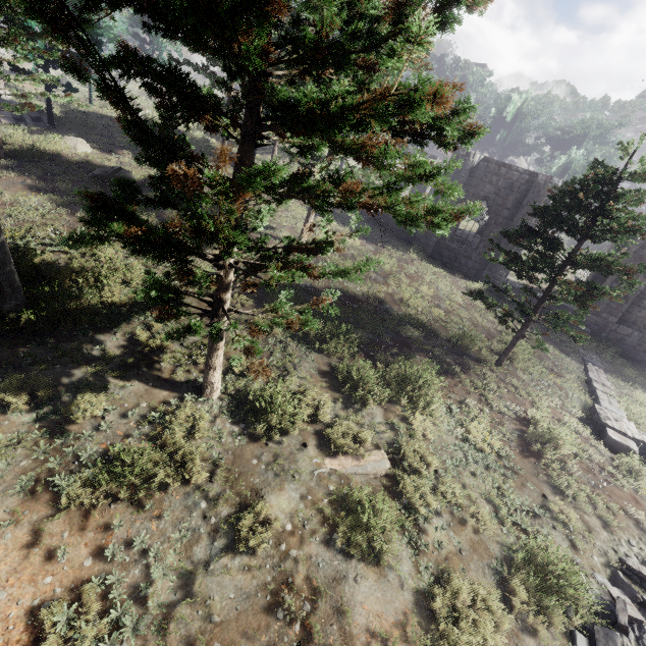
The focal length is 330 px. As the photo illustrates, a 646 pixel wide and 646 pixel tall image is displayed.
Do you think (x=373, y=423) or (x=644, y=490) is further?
(x=644, y=490)

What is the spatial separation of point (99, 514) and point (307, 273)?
5084 millimetres

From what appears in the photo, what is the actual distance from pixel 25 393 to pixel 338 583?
6.53 metres

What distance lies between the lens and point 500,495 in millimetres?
7963

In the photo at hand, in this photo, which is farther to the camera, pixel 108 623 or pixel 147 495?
pixel 147 495

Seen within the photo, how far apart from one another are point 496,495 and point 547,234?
889 cm

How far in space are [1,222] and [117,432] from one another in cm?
1006

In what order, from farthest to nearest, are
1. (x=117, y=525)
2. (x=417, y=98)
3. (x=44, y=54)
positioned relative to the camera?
(x=44, y=54) > (x=117, y=525) > (x=417, y=98)

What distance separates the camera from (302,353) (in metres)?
9.60

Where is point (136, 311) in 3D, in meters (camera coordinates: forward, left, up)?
(8.87, 5.10, 0.32)

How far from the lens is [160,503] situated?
5468mm

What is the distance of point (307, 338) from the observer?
10.3 metres

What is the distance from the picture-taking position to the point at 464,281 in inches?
761

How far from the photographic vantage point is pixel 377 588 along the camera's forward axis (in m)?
5.28

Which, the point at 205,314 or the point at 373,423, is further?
the point at 373,423

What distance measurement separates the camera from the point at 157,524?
5.23 metres

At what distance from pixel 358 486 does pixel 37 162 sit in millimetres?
19346

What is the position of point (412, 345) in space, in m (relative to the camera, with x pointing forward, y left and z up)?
(11.99, -3.27, -0.85)

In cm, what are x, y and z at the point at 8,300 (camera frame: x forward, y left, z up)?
(714, 691, 50)

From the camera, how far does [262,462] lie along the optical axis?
6479mm

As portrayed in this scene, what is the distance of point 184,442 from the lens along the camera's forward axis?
20.4ft

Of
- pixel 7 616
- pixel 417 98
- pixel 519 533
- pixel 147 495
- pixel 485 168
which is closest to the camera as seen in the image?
pixel 417 98

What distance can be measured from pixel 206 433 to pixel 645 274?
73.2 feet
